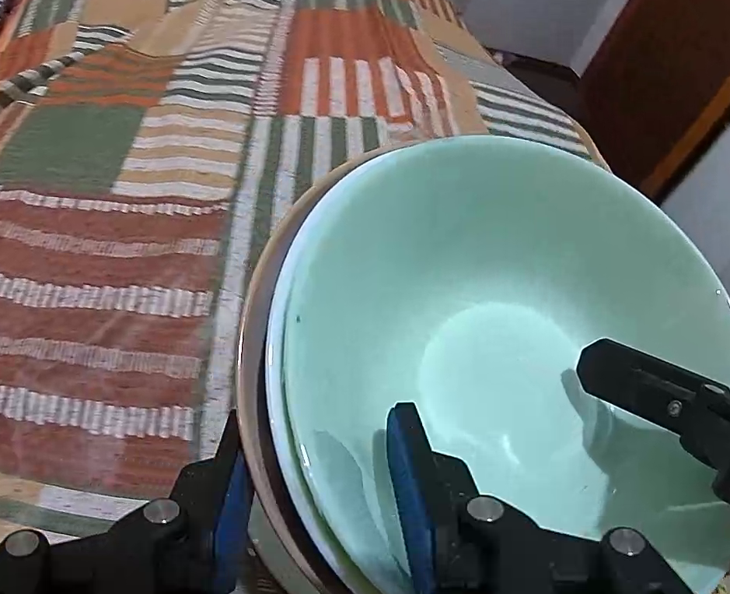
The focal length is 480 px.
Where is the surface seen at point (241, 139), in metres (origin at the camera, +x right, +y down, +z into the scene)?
(-0.092, -0.119, 0.340)

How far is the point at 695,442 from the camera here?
4.09 inches

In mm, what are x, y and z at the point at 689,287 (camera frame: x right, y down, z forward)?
(115, -3, 141)

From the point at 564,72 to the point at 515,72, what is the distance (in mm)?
381

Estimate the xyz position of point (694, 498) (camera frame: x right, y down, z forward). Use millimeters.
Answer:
(104, 62, 113)

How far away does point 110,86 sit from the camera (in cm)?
34.7

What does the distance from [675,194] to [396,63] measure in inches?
49.13

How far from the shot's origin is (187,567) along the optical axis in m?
0.064

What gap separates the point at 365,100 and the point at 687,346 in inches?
12.84

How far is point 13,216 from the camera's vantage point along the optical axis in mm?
253

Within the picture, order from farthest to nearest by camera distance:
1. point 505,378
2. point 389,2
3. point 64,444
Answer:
point 389,2, point 64,444, point 505,378

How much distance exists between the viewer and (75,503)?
182 millimetres

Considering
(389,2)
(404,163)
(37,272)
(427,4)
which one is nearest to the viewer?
(404,163)

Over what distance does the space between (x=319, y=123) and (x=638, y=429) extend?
0.314 m

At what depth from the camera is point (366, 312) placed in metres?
0.126

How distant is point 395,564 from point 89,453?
0.183m

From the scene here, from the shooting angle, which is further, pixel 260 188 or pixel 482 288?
pixel 260 188

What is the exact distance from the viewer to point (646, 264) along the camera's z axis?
149mm

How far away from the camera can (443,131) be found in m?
0.401

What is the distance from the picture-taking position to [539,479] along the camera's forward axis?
14.2 cm

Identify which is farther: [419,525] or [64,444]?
[64,444]

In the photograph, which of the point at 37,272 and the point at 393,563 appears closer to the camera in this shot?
the point at 393,563

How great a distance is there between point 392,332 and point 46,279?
223 millimetres
